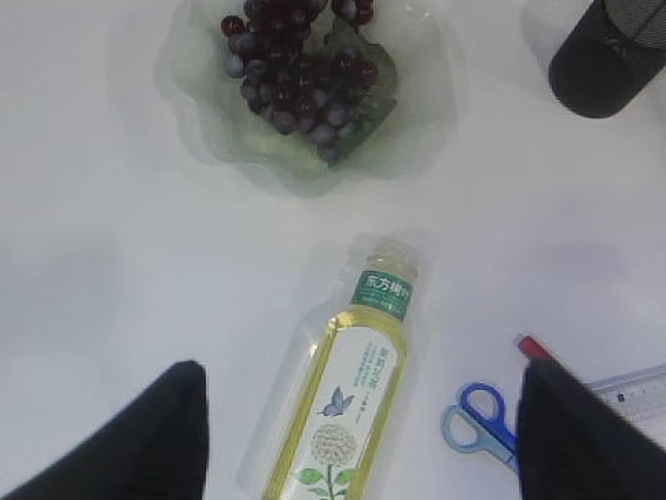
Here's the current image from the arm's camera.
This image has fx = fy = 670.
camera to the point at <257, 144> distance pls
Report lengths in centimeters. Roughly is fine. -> about 55 centimeters
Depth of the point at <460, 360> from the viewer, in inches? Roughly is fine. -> about 20 inches
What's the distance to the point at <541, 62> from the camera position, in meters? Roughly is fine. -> about 0.62 meters
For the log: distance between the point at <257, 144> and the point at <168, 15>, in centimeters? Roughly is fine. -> about 15 centimeters
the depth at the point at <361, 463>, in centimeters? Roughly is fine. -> about 43 centimeters
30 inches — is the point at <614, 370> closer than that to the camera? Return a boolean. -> true
